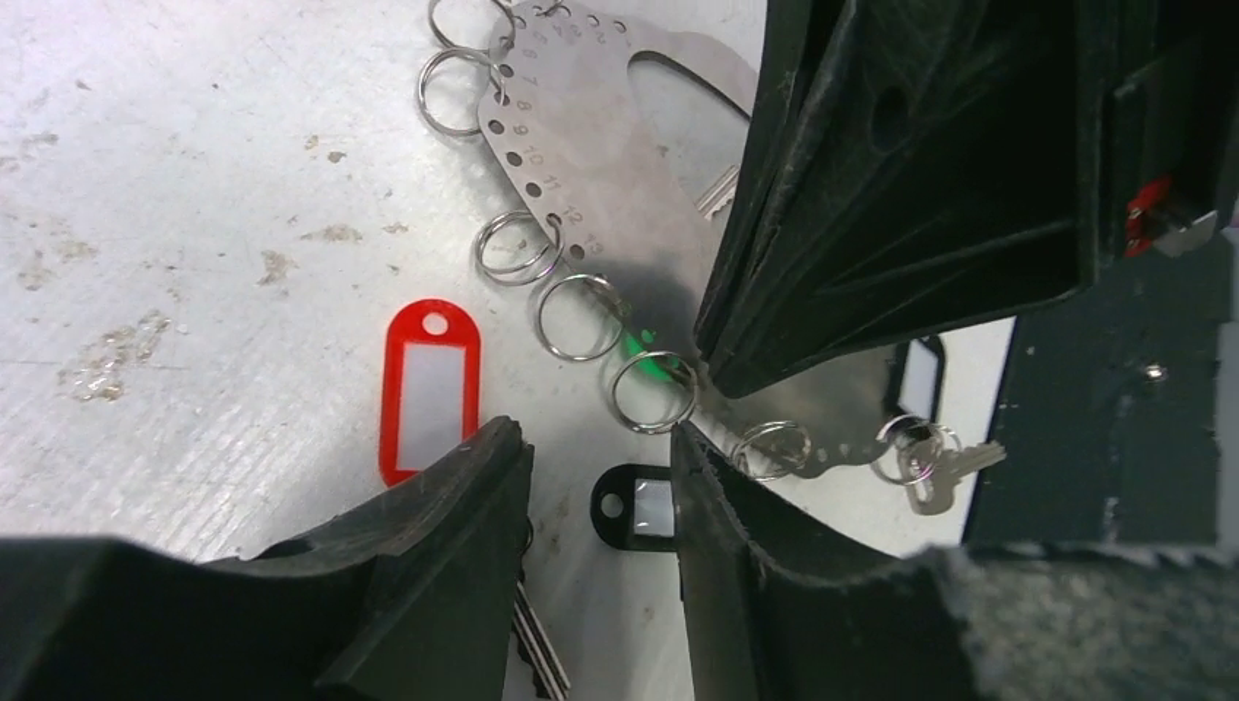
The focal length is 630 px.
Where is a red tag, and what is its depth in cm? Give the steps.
Location: (431, 368)
Opposite edges: (383, 392), (478, 394)
Span in pixels = sqrt((478 - 383)^2 + (394 - 392)^2) = 95 px
Real span: about 2.2 cm
Distance from the camera = focal length * real span / span in pixels = 630 * 2.2 / 95 = 14.6 cm
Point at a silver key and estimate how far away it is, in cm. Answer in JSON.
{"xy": [544, 660], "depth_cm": 14.6}
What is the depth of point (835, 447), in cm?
19.6
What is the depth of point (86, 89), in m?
0.136
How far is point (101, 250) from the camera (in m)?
0.130
